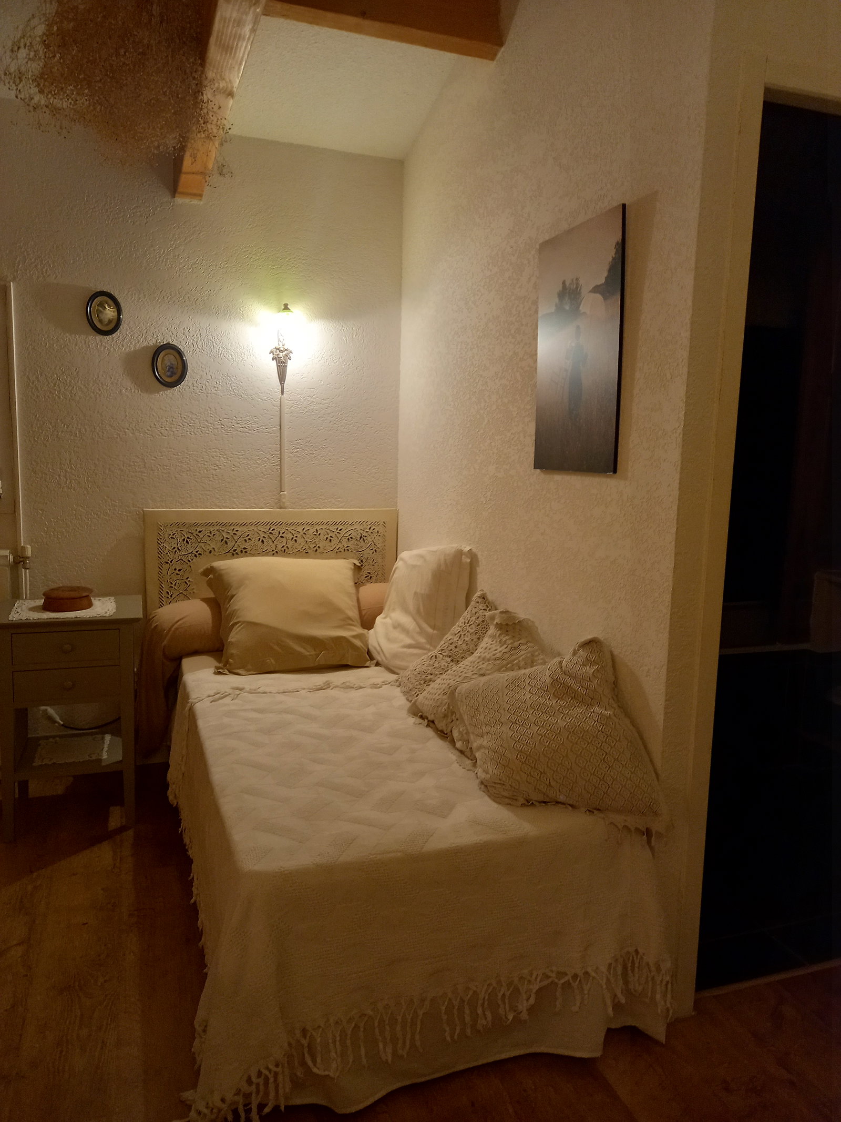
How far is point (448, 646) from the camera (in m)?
2.35
